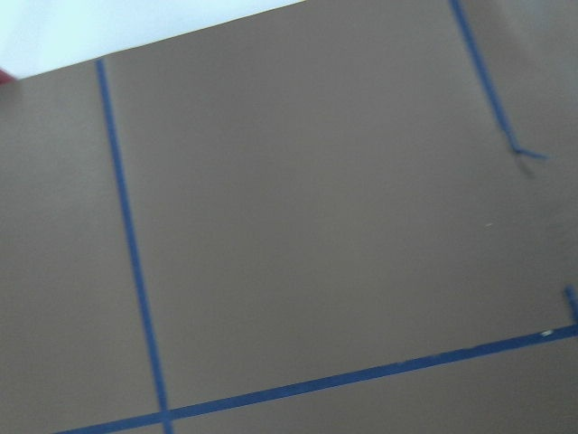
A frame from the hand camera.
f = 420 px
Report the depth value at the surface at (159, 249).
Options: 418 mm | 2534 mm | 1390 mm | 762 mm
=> 418 mm
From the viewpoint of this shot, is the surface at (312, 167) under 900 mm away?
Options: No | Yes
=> Yes
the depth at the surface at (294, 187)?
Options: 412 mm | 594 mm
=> 412 mm
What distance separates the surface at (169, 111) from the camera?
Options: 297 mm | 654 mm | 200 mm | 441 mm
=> 441 mm
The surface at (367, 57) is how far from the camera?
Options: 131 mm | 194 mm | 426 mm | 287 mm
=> 426 mm
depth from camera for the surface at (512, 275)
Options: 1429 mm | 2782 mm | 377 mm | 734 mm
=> 377 mm
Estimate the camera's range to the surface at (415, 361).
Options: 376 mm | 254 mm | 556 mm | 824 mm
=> 376 mm
